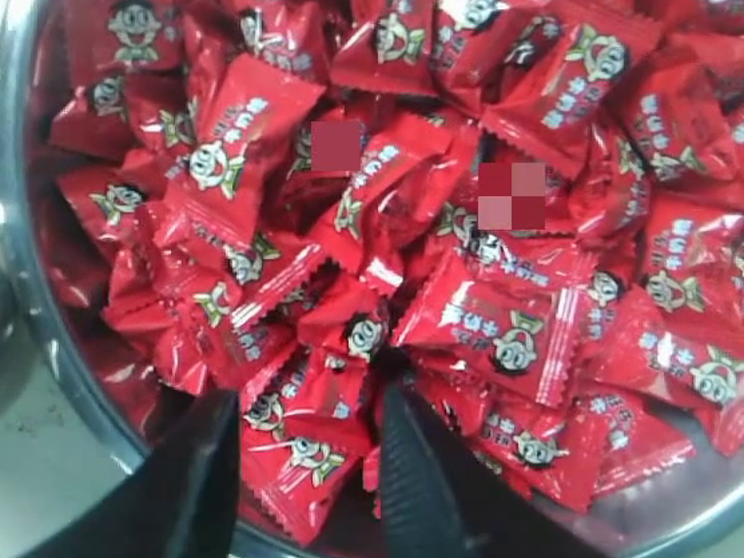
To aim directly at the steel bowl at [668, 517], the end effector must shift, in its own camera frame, down.
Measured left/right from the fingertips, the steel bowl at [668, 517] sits 94 millimeters to the right.
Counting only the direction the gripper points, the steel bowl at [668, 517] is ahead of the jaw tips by 37 millimeters.
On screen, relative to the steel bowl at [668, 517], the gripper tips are higher.
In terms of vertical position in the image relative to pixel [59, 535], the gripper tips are further up.
